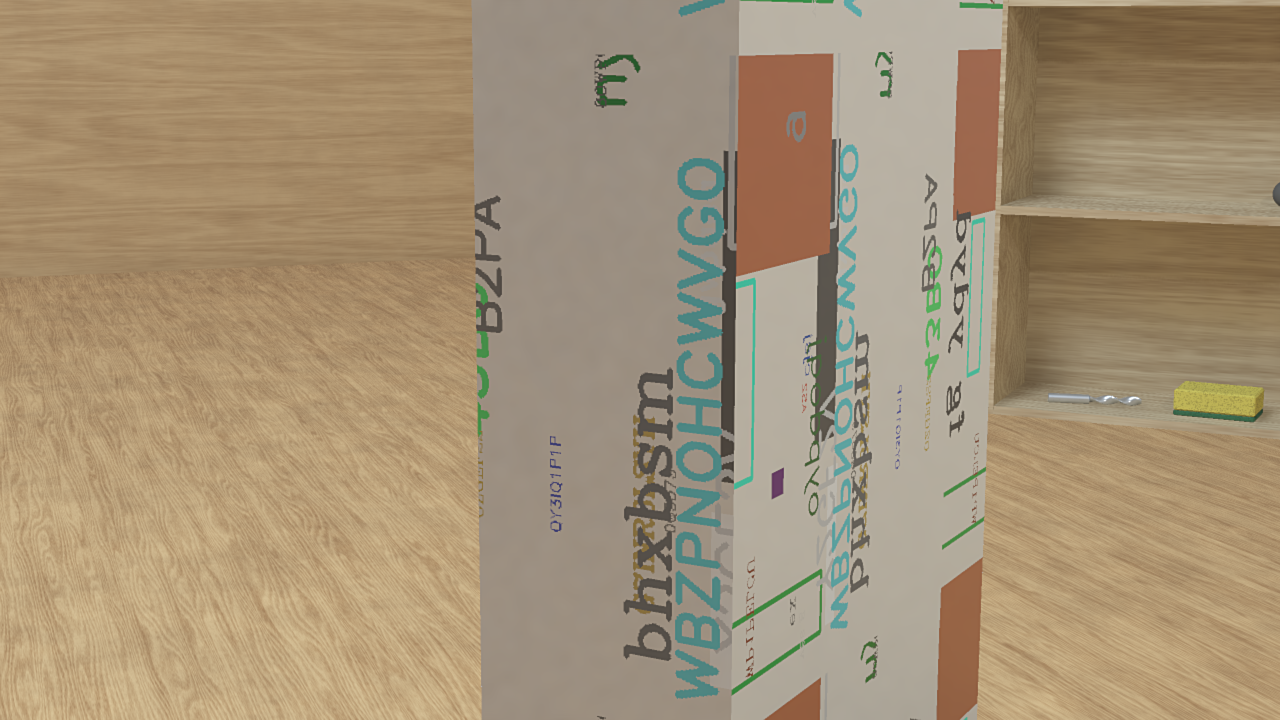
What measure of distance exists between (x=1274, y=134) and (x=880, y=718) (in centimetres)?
204.8

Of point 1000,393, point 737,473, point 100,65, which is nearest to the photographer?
point 737,473

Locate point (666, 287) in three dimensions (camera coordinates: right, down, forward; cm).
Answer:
(0.3, -0.9, 23.2)

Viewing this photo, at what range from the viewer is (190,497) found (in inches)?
70.97

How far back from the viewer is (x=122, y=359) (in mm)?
2552

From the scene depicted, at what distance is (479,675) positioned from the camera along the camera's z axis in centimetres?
130.8

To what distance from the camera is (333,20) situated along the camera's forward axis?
3517mm

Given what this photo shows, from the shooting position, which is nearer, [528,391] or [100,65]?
[528,391]

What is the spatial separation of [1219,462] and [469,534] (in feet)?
2.707

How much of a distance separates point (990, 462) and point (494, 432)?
175.4 centimetres

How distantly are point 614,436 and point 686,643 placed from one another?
28mm

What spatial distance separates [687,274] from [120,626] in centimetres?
127.0

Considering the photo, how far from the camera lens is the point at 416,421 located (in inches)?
84.78

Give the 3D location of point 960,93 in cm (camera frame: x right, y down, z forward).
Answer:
(5.1, -4.2, 29.1)

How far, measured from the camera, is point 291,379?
240.9cm

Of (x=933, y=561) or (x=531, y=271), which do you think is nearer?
(x=531, y=271)

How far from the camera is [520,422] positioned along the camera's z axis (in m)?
0.246

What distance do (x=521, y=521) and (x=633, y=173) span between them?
0.167ft

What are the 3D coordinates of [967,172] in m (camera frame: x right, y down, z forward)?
(0.053, -0.030, 0.297)

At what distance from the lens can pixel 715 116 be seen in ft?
0.738

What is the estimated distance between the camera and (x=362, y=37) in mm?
3542

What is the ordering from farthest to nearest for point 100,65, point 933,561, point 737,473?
point 100,65
point 933,561
point 737,473
